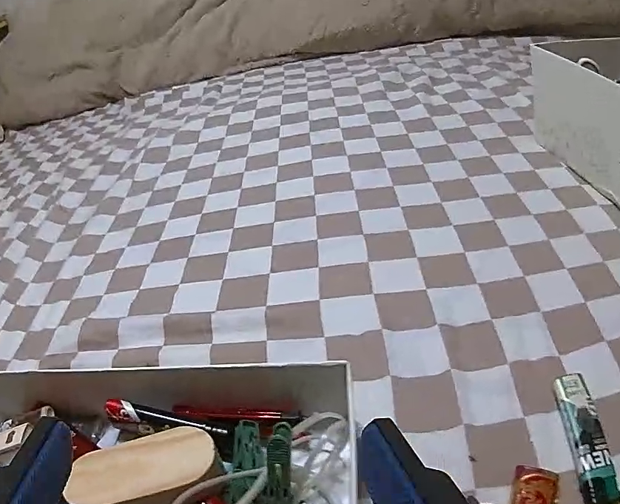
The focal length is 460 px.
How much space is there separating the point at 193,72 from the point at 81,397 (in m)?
0.794

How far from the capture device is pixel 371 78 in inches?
27.60

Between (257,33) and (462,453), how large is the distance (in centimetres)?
86.8

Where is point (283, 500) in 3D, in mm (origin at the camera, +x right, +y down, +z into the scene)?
(-8, 113, 187)

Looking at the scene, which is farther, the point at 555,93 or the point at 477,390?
the point at 555,93

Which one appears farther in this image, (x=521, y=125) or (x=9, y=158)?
(x=9, y=158)

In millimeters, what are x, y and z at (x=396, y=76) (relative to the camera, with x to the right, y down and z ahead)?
(148, -281, 693)

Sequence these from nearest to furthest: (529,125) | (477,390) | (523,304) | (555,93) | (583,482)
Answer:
(583,482)
(477,390)
(523,304)
(555,93)
(529,125)

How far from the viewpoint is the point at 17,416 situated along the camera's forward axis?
0.242 metres

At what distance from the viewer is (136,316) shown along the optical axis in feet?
1.133

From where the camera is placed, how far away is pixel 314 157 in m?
0.517

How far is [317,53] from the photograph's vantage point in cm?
86.1

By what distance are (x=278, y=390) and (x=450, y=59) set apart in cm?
69.5

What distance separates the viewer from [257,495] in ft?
0.615

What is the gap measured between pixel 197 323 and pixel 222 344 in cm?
3.2

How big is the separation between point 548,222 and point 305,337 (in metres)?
0.239

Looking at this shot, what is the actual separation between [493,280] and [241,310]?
19.0 cm

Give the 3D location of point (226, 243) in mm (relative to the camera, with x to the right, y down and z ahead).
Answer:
(-76, -8, 414)

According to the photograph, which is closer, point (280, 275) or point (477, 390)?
point (477, 390)

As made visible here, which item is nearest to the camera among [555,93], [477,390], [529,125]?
[477,390]

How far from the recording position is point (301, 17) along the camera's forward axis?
84.7 centimetres

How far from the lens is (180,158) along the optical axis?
59.2cm

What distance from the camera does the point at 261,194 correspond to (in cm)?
47.3
